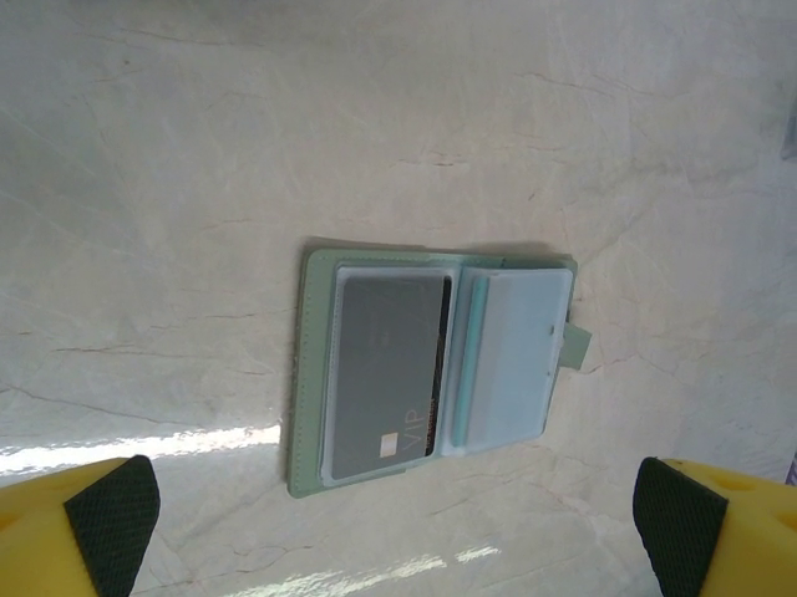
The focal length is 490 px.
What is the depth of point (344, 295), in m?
0.19
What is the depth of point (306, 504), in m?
0.21
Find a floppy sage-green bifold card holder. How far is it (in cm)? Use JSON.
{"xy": [432, 353], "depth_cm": 21.9}
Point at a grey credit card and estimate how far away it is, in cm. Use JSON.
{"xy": [394, 316], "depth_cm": 20.5}
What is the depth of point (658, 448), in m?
0.38
